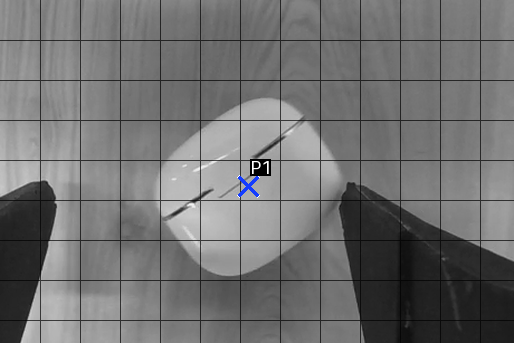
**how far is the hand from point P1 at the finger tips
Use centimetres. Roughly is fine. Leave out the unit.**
2

